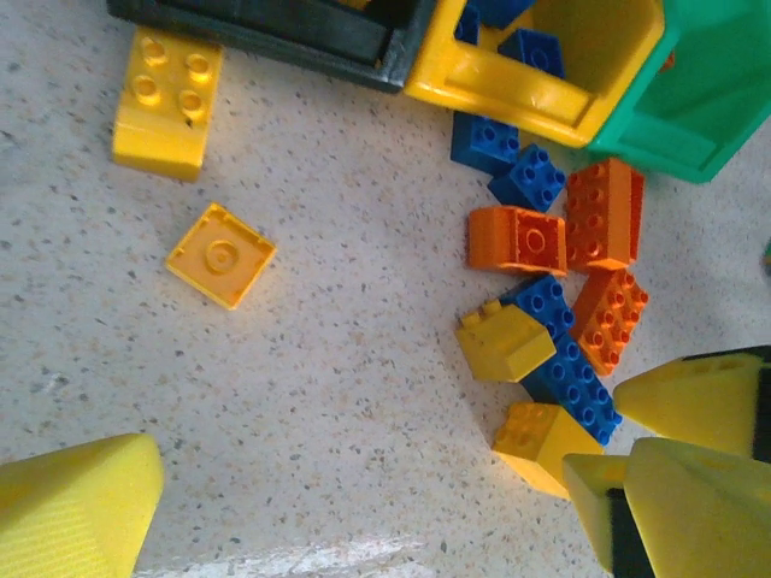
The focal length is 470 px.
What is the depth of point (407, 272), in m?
0.239
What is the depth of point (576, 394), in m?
0.251
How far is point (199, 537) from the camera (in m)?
0.180
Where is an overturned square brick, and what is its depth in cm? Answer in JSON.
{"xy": [221, 253], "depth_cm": 18.8}
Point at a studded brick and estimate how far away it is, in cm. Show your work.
Position in the image: (166, 102)
Edge pixels: (151, 171), (182, 39)
Size in pixels = √((182 - 151)² + (171 - 39)²) = 136 px
Physical size ≈ 5.3 cm
Depth = focal length · physical size / size in pixels = 470 · 5.3 / 136 = 18.3 cm
